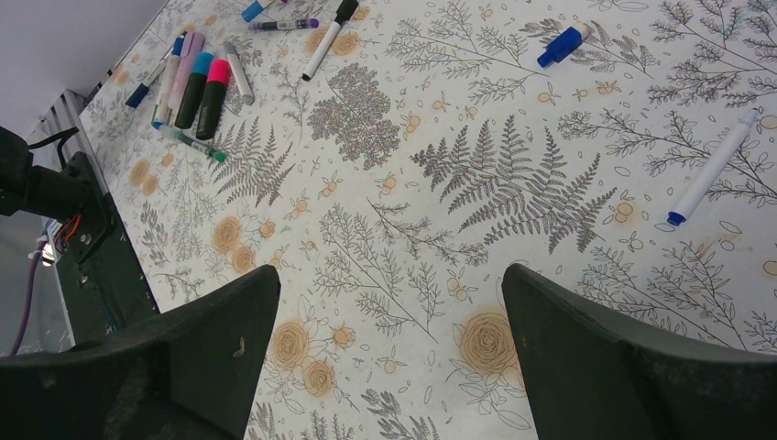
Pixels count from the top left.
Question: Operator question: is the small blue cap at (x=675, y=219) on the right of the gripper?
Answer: yes

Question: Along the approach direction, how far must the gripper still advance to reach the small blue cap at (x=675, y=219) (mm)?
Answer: approx. 75 mm

